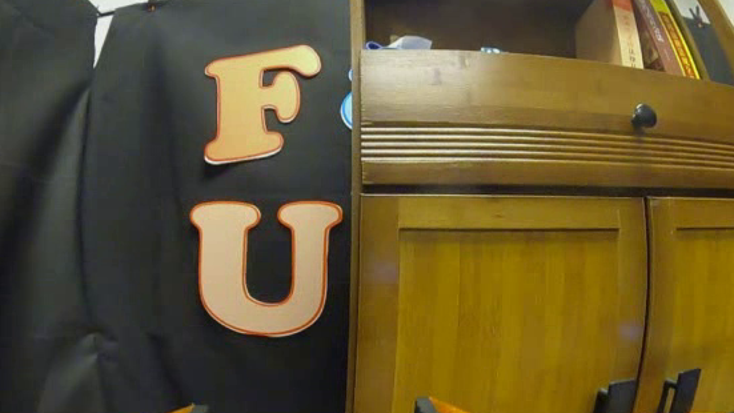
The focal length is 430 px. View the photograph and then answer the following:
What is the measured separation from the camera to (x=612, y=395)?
1.044ft

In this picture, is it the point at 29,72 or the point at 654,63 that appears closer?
the point at 654,63

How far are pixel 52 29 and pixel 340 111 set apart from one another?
2.615 feet

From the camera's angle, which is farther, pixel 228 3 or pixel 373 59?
pixel 228 3

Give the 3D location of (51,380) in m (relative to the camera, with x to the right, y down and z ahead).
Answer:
(-0.631, 0.409, 0.624)

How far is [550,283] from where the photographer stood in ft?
1.18

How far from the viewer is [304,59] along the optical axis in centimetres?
101.9

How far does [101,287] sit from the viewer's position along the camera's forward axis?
2.696 feet

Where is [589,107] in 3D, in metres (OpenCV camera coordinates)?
(0.232, -0.114, 0.386)

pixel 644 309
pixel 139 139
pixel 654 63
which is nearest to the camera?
pixel 644 309

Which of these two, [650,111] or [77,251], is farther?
[77,251]

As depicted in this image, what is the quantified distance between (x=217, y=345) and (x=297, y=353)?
19.1cm

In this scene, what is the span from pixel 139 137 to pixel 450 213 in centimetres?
90.7

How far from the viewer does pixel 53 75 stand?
31.08 inches

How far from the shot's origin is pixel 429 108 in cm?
38.7

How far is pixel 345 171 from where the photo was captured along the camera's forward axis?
94.7 centimetres

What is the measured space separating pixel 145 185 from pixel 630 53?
3.532 ft

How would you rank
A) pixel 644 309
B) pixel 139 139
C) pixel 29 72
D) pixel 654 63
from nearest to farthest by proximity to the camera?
pixel 644 309 < pixel 654 63 < pixel 29 72 < pixel 139 139

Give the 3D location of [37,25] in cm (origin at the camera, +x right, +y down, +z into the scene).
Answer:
(-77.3, -51.4, 71.4)

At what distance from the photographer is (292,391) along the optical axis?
88.6 centimetres

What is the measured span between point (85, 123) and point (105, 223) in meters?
0.32

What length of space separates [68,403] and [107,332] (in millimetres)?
219

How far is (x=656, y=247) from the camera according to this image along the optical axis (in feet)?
1.16
